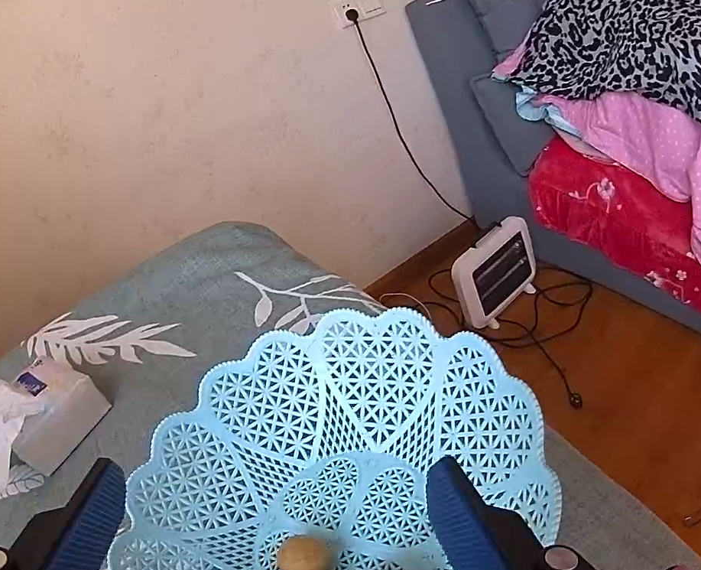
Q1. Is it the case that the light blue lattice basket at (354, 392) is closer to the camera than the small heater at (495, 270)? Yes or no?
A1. Yes.

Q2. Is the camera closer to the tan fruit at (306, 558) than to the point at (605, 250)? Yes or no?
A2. Yes.

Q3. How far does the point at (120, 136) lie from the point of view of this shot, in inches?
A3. 41.3 in.

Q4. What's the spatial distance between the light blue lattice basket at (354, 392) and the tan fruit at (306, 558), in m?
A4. 0.097 m.

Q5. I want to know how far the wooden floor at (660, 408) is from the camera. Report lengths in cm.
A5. 94.4 cm.

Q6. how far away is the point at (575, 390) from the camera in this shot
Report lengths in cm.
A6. 107.8 cm.

